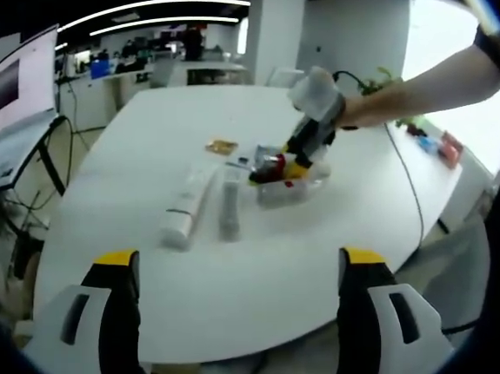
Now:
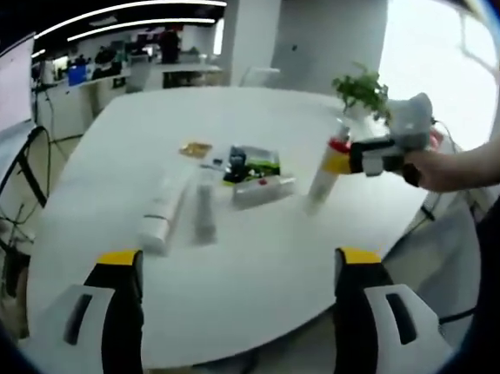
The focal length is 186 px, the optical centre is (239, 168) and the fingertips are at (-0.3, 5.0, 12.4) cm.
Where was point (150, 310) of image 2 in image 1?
[164, 305]
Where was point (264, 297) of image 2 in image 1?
[282, 298]
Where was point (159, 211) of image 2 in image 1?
[183, 206]
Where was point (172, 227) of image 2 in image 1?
[196, 223]
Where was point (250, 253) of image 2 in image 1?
[273, 253]
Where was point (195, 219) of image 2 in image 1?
[219, 216]
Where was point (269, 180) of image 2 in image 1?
[295, 181]
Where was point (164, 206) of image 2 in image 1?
[189, 202]
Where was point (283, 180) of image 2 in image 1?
[309, 182]
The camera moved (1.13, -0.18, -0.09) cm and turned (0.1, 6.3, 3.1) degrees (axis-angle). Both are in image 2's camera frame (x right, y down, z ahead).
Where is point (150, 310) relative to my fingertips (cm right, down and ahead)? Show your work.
Match in image 1: (164, 305)
Lens distortion: too large to triangulate
Depth ≈ 15.2 cm
Right of the camera ≈ -10.6 cm
Down from the camera ≈ 16.9 cm
Offset = (right, down, depth) - fingertips = (-10.6, 16.9, 15.2) - (-0.3, 5.0, 12.4) = (-10.3, 11.9, 2.8) cm
Would the fingertips close on that exact spot? no
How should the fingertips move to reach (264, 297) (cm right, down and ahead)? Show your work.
Match in image 1: (282, 298)
Lens distortion: too large to triangulate
Depth ≈ 18.8 cm
Right of the camera ≈ 3.1 cm
Down from the camera ≈ 16.0 cm
Offset = (right, down, depth) - fingertips = (3.1, 16.0, 18.8) - (-0.3, 5.0, 12.4) = (3.4, 11.0, 6.4) cm
Would the fingertips close on that exact spot? no
